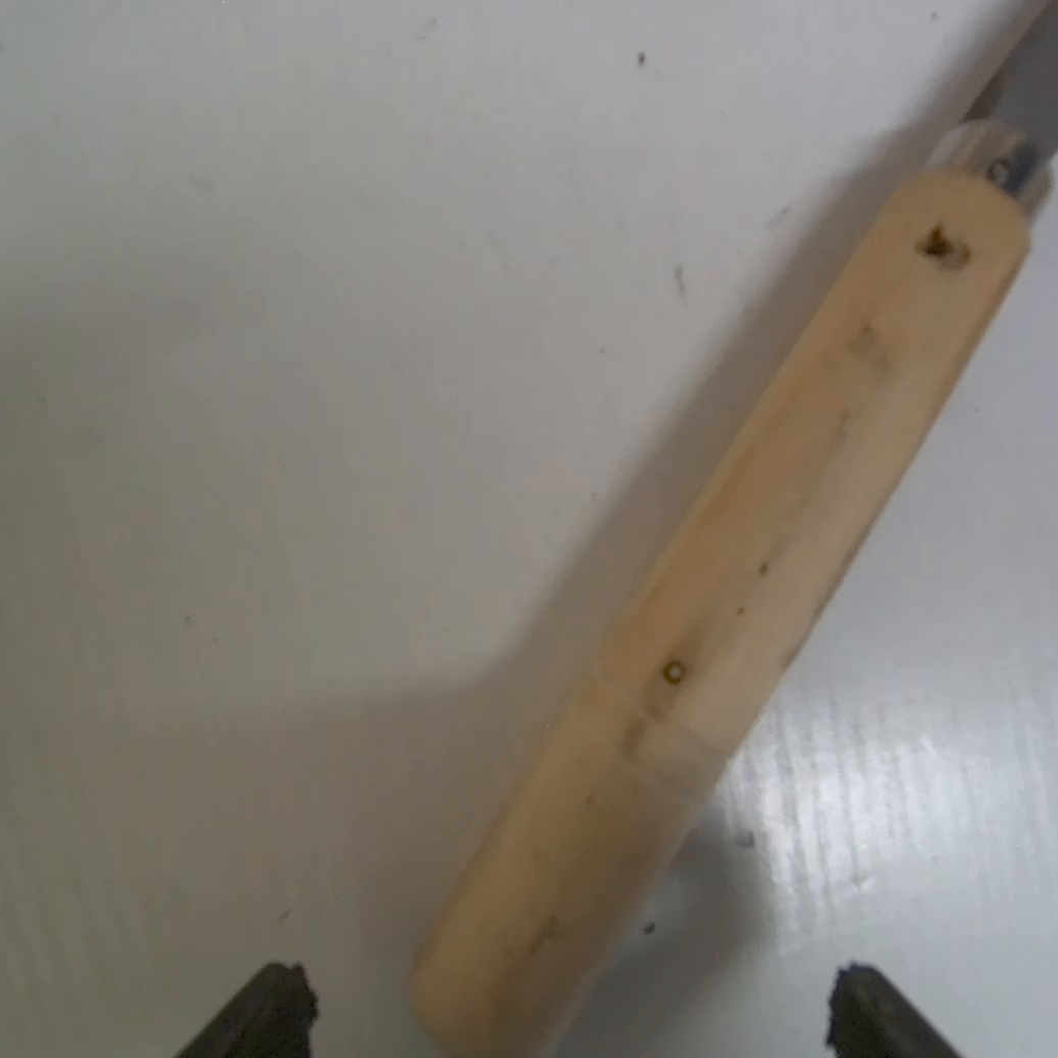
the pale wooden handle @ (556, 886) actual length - 13 centimeters.
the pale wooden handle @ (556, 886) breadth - 2 centimeters.
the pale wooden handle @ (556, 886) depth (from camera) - 9 centimeters.
